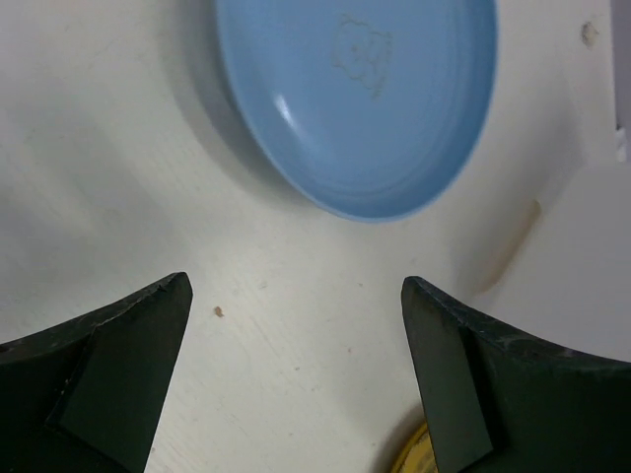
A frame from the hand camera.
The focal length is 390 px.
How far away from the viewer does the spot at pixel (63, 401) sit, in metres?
About 0.076 metres from the camera.
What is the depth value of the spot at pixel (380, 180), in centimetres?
It's 24.0 centimetres away.
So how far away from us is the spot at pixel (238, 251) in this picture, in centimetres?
20.8 centimetres, roughly.
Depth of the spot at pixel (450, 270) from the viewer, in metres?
Estimated at 0.314 metres.
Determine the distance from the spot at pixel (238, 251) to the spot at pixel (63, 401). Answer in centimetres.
Looks like 13.5 centimetres.
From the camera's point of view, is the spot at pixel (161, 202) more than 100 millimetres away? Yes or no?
Yes
